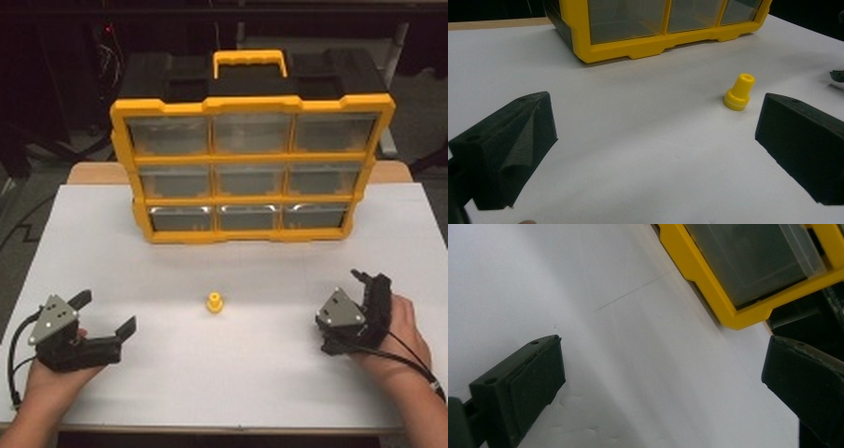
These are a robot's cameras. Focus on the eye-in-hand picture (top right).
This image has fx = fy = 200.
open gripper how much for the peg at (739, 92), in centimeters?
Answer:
About 2.2 cm.
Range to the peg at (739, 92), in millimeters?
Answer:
About 225 mm.
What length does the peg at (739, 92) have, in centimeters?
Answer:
About 4.4 cm.
